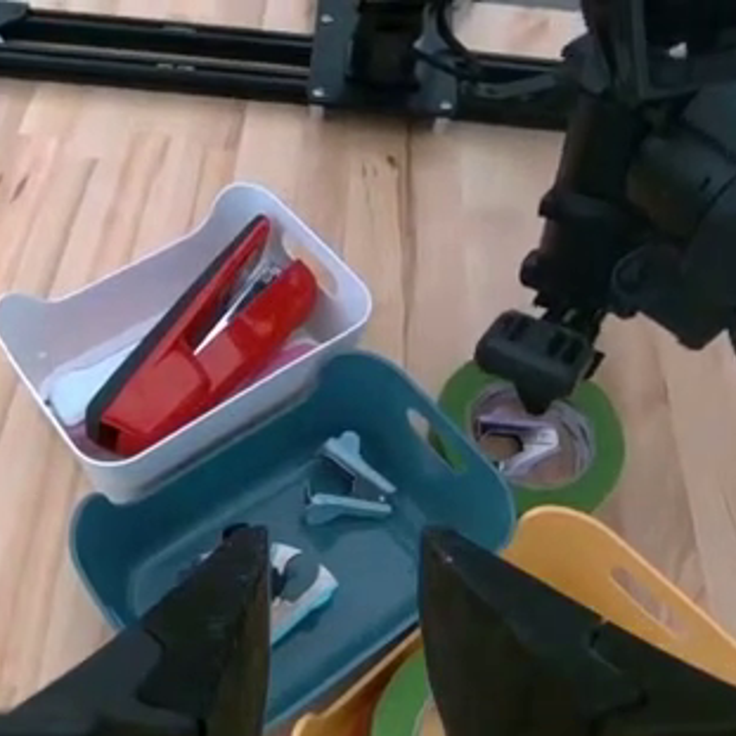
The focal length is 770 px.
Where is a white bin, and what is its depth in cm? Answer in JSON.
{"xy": [60, 334], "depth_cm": 47.8}
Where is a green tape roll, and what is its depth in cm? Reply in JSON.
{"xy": [599, 415], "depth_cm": 48.9}
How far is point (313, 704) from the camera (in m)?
0.40
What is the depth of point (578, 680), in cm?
6.3
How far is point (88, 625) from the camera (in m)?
0.43
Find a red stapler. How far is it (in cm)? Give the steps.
Pixel: (221, 332)
Endpoints: (166, 315), (240, 384)
Span in pixels = sqrt((240 - 166)**2 + (384 - 315)**2) = 101 px
True span ~ 5.8 cm
Distance = focal length * true span / span in pixels = 770 * 5.8 / 101 = 44.2 cm
